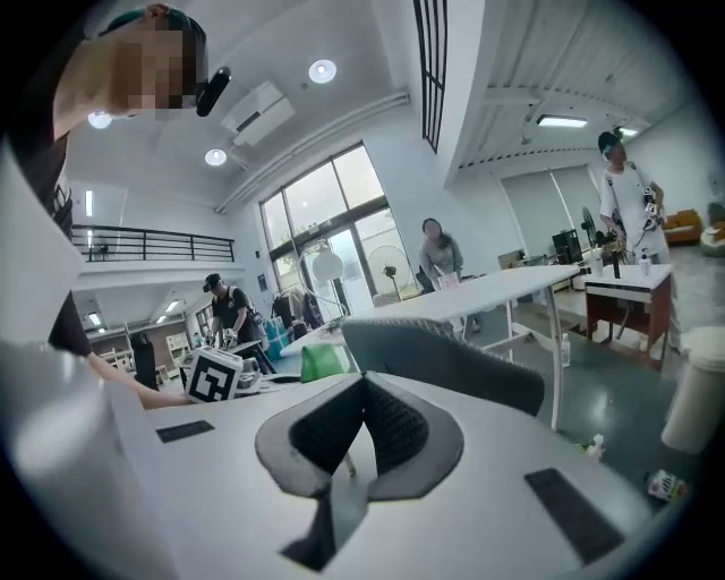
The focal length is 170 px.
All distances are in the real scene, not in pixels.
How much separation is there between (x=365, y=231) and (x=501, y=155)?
3.470 meters

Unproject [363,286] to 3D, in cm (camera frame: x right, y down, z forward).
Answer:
(-0.6, -8.4, 398.0)

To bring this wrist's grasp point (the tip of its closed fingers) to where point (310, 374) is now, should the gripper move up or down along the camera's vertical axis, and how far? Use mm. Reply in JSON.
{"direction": "down", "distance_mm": 74}

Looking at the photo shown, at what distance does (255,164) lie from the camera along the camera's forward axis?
12.495ft

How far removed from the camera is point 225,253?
4.326 meters

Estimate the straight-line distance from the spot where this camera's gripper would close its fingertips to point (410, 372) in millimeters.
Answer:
185

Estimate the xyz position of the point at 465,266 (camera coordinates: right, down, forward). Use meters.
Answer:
(2.024, -0.456, 3.111)

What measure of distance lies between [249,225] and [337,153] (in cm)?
324.8

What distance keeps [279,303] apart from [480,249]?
4.728 metres

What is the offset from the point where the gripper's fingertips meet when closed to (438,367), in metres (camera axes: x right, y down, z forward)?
(0.105, 0.048, 0.095)

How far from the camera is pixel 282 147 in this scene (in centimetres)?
352.9

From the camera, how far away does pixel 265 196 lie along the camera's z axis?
14.721 feet

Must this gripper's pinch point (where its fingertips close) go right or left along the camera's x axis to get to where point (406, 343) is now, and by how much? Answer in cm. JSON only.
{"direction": "right", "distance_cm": 6.8}

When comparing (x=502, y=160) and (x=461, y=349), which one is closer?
(x=461, y=349)

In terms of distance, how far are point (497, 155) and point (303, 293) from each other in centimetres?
534.0

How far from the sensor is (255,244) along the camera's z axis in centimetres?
437.6

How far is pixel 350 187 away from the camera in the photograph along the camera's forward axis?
152.57 inches

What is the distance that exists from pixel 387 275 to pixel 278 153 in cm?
440.5

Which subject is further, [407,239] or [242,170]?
[242,170]

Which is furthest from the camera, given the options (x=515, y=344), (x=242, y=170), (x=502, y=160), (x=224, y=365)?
(x=242, y=170)

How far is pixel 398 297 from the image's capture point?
320.6cm

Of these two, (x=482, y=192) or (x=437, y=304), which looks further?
(x=482, y=192)

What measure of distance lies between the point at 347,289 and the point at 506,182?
4390 millimetres

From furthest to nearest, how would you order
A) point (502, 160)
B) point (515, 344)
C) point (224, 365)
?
point (502, 160)
point (515, 344)
point (224, 365)

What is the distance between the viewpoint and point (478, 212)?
2.881 meters

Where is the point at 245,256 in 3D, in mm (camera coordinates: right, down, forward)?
(-3538, -992, 4508)

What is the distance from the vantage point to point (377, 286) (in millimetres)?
3866
